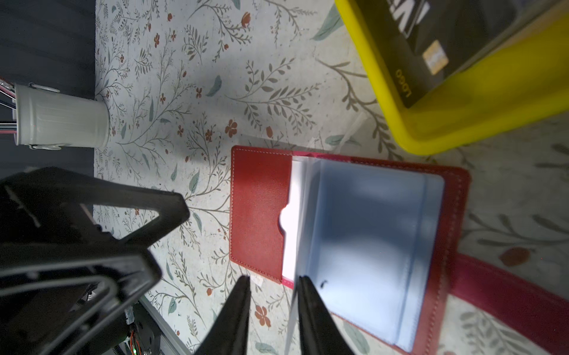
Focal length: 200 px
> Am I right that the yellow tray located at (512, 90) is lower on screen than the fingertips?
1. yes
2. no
2. no
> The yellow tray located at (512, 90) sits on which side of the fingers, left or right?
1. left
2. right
2. right
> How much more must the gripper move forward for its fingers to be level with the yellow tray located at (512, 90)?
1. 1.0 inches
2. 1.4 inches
2. 1.4 inches
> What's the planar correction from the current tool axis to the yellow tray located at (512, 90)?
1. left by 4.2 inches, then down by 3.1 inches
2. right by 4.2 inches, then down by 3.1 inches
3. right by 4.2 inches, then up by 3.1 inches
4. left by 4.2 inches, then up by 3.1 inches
3. right by 4.2 inches, then up by 3.1 inches
